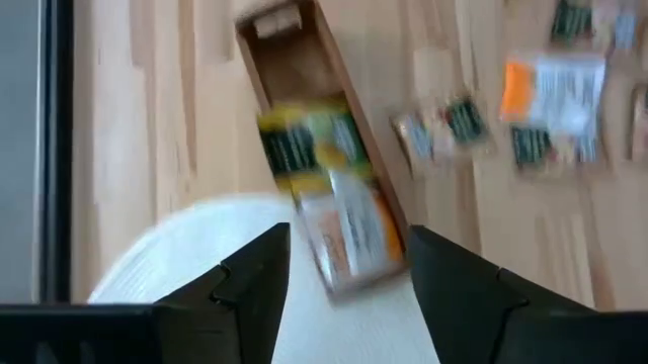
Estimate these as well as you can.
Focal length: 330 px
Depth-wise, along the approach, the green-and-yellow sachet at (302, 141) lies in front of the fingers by 15.4 cm.
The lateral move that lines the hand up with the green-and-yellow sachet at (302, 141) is 2.8 cm left.
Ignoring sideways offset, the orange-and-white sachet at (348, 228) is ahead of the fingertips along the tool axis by 10.8 cm.
